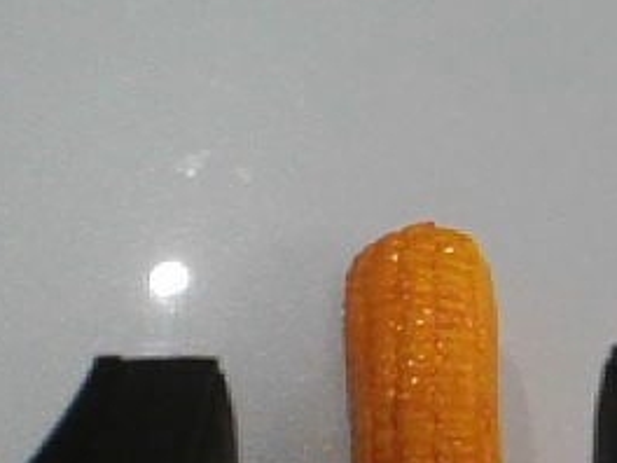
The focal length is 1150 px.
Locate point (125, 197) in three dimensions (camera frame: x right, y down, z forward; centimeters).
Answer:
(-6.2, -1.2, 39.8)

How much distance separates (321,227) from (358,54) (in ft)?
0.25

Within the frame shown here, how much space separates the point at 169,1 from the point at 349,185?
4.49 inches

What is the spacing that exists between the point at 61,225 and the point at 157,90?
0.06m

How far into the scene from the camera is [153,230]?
0.39 meters

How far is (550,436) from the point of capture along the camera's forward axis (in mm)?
341

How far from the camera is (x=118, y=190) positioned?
400 mm

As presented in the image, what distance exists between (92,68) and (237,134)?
65mm

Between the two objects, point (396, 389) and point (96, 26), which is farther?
point (96, 26)

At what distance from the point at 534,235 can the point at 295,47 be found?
0.387 feet

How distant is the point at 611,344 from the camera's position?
0.35 m

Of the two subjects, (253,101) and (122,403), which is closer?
(122,403)

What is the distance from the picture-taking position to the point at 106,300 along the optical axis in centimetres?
37.7

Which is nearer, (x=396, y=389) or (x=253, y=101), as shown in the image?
(x=396, y=389)

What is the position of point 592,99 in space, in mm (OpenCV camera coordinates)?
(102, -47, 406)

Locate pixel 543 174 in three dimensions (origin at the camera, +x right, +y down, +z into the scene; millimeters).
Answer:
(81, -19, 390)

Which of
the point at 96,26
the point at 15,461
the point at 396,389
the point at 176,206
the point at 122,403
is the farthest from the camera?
the point at 96,26

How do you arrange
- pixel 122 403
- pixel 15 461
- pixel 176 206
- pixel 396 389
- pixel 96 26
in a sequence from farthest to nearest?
pixel 96 26 > pixel 176 206 > pixel 15 461 > pixel 396 389 > pixel 122 403

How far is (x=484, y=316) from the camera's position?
321 millimetres

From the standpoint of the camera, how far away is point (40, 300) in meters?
0.38

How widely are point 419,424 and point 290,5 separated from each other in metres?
0.20

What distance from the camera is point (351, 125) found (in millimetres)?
408

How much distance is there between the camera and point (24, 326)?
37.5 centimetres
